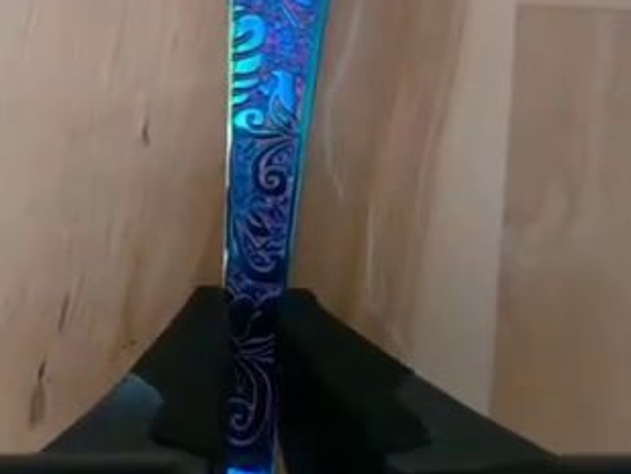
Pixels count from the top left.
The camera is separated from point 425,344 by 11.1 cm.
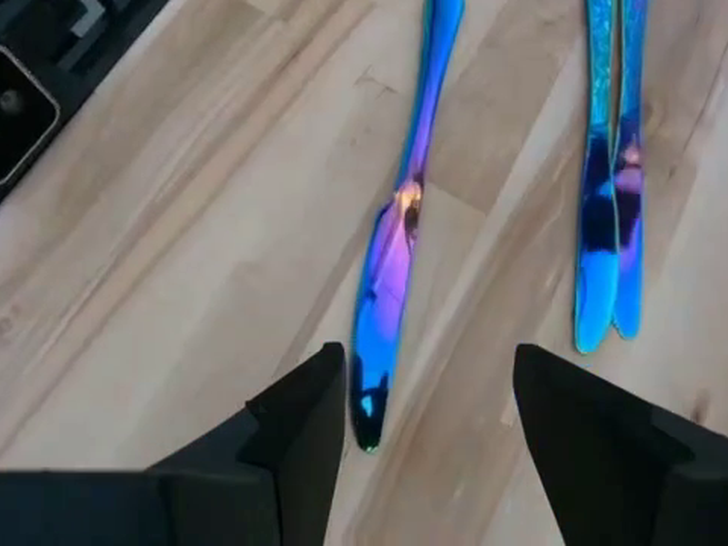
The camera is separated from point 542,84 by 25.0 cm.
